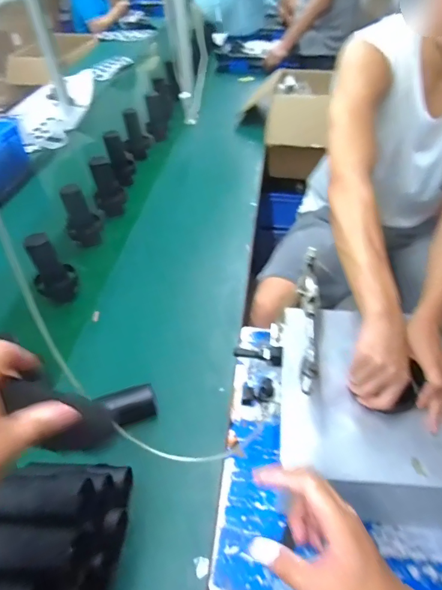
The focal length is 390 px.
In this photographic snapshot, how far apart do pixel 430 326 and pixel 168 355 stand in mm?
636

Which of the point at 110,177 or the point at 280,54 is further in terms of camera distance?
the point at 280,54

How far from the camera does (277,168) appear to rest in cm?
163.6

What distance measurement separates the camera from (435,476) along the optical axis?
0.471 m

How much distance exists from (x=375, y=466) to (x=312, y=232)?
1.942 feet

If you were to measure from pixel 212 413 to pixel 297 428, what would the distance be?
0.487 m

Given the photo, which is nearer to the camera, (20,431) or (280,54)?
(20,431)

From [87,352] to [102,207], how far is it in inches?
19.32

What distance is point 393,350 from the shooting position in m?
0.498

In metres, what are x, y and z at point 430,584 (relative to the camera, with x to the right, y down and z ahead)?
(0.297, 0.410, 0.516)

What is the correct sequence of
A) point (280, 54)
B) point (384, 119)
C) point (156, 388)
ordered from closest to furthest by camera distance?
point (384, 119), point (156, 388), point (280, 54)

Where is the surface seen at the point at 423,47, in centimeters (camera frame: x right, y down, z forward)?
(36.0, -43.6, 70.7)

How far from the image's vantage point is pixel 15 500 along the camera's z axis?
0.485 metres

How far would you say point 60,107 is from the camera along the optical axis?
186.3cm

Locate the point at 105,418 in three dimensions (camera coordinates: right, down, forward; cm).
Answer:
(-13.3, 14.4, 44.8)

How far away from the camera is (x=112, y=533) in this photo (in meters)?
0.550

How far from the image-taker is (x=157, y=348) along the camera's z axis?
3.309 feet

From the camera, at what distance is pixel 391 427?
52.2cm

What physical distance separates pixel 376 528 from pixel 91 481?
1.421 ft

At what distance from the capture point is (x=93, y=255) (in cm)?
111.9

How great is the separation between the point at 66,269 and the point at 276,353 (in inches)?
22.49

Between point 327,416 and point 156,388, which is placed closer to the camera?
point 327,416

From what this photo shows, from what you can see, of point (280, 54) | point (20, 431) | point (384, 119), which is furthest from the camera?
point (280, 54)
